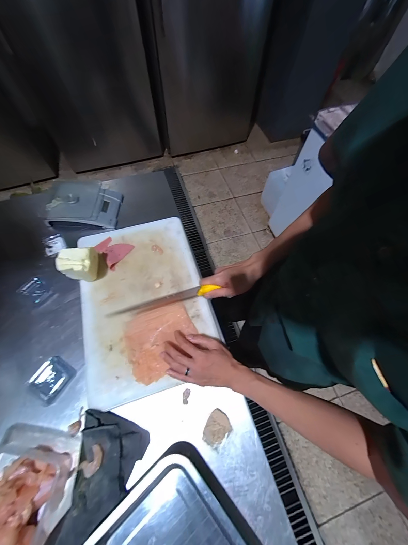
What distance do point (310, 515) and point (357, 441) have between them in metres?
1.209

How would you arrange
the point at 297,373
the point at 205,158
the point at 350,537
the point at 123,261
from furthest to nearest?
the point at 205,158 → the point at 350,537 → the point at 123,261 → the point at 297,373

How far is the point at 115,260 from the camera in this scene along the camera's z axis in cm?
55.3

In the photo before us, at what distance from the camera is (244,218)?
1.775 meters

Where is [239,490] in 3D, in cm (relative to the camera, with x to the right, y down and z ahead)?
(6.6, 39.7, 37.5)

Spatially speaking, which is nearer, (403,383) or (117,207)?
(403,383)

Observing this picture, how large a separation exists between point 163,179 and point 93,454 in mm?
786

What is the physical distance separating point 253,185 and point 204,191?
47.1 cm

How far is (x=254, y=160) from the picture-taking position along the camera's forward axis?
2.126 m

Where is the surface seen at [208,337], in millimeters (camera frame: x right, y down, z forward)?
(10, 141, 446)

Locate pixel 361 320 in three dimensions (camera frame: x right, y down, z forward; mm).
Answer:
(157, 48, 204)

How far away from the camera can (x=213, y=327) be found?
0.493 meters

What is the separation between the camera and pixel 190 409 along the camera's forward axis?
16.95 inches

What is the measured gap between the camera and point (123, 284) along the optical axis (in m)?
0.534

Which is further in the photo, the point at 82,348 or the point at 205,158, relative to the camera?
the point at 205,158

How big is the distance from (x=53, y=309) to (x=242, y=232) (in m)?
1.452

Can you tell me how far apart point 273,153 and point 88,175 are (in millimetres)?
1871

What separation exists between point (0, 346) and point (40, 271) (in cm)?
19.4

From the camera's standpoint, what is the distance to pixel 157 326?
47.9 cm

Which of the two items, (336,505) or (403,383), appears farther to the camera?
(336,505)

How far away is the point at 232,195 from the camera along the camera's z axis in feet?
6.202

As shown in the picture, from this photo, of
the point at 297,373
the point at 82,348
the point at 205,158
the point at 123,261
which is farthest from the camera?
the point at 205,158

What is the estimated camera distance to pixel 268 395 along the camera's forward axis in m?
0.360
